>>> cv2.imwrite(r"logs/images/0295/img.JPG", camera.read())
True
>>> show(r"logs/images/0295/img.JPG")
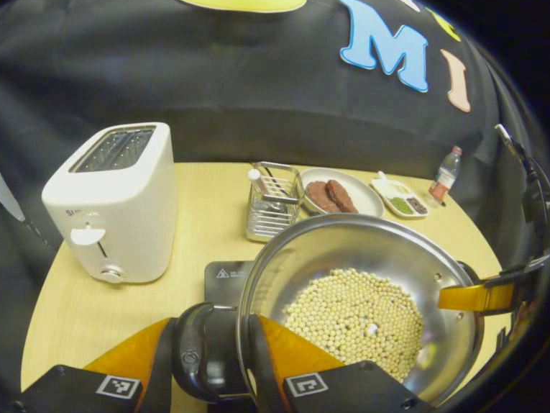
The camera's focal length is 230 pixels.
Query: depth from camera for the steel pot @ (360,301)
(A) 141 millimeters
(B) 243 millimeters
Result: B
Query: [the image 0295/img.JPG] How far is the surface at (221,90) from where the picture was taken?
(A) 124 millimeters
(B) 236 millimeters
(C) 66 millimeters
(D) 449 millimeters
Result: D
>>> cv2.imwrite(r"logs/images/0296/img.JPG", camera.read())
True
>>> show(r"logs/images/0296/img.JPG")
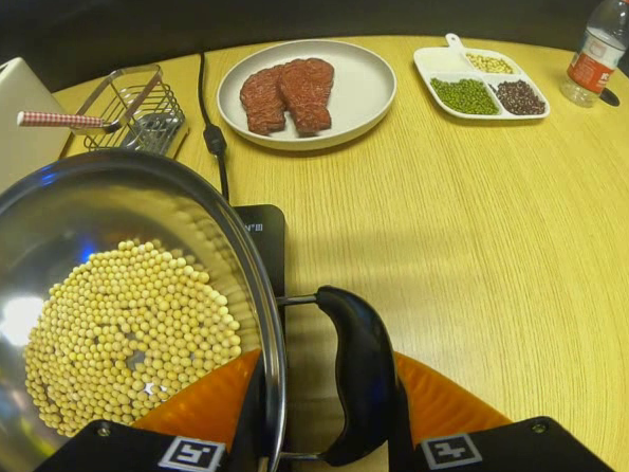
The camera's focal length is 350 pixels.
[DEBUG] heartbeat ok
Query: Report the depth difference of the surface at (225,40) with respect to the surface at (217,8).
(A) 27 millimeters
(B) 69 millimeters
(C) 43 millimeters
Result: B
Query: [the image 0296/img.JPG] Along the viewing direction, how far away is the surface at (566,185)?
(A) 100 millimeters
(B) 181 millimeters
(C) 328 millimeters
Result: C
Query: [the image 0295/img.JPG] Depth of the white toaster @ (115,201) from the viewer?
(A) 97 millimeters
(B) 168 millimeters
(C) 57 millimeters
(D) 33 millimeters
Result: B
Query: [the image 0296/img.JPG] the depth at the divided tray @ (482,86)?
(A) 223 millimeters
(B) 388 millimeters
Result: B
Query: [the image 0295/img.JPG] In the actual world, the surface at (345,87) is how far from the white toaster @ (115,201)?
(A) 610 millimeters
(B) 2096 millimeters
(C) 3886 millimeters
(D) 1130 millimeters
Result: A
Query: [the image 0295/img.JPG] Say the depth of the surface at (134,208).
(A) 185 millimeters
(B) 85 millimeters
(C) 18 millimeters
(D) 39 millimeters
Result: A
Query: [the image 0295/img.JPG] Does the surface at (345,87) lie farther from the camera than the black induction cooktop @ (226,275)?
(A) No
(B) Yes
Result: B
